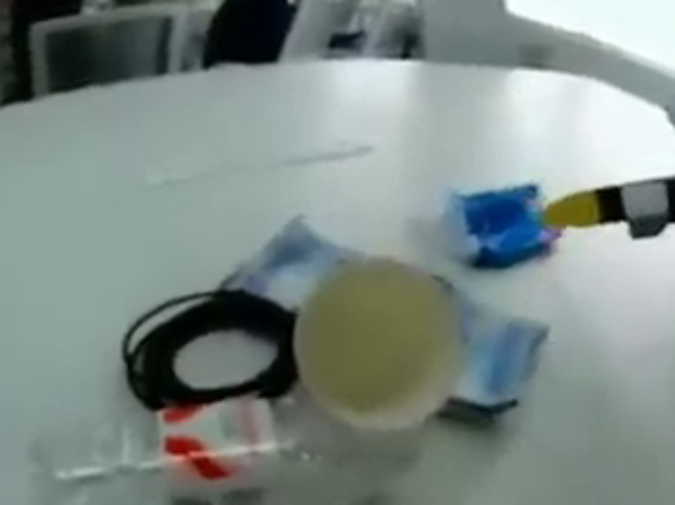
[request] Suppose another picture is butted against this photo's right edge. Is the small blue packet at pixel (x=496, y=227) nearer that shared border than the opposite edge?
[reply] yes
[request] Would taping a card over the right half of the image leave the small blue packet at pixel (x=496, y=227) mostly uncovered?
[reply] no
[request] If y coordinates were measured upward from the bottom edge of the photo, which of the paper cup or the small blue packet at pixel (x=496, y=227) would have the smaller y?
[reply] the paper cup
[request] A robot must reject the incorrect claim about distance to the camera. Which does it reject: the small blue packet at pixel (x=496, y=227) is nearer or the paper cup is nearer?
[reply] the small blue packet is nearer
[request] Trimming the image from the bottom edge upward, which of the paper cup or the small blue packet at pixel (x=496, y=227) stays visible longer?
[reply] the small blue packet
